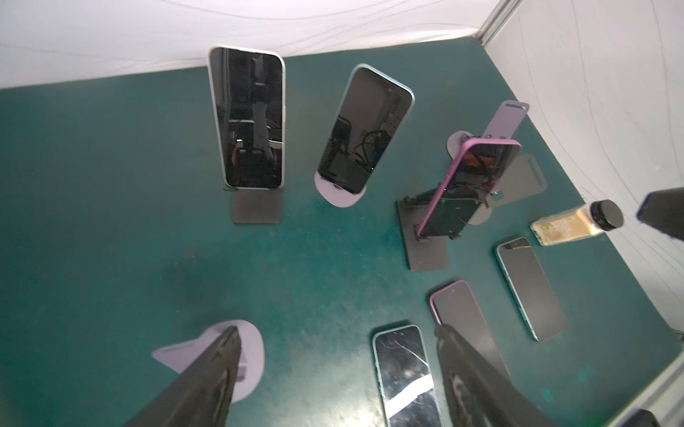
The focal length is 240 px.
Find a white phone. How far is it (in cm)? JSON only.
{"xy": [248, 118], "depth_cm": 26.3}
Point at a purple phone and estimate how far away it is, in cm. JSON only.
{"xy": [465, 189], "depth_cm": 28.8}
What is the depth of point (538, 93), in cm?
56.2
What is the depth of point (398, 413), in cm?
30.5
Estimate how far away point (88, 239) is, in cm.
30.6
